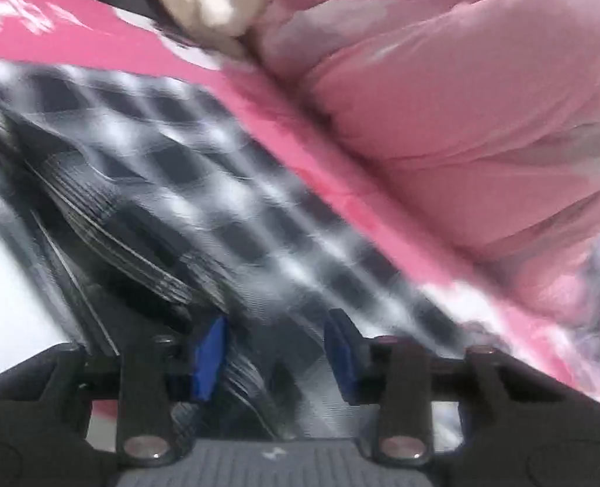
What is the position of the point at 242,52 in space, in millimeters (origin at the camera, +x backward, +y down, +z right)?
(-646, -305, -90)

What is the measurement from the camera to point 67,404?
0.213 feet

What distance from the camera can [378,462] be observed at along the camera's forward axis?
5.7 cm

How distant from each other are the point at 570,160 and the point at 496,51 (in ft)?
0.53

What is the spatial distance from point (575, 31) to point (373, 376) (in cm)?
46.8

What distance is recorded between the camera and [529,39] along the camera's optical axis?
0.38m

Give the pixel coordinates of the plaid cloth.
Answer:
(179,186)

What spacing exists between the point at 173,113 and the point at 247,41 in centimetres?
39.6

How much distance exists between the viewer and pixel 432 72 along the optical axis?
44.8cm

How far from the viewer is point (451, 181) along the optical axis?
532 millimetres

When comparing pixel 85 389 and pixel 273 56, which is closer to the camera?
pixel 85 389

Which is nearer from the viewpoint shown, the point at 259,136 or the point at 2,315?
the point at 2,315

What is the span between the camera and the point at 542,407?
0.07 metres

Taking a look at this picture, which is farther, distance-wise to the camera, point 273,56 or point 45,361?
point 273,56

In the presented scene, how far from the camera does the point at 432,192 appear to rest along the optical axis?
558 millimetres

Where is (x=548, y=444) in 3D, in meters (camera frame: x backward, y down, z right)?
(-0.055, 0.032, 0.039)

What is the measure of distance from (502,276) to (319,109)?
374 millimetres

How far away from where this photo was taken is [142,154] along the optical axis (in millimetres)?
266
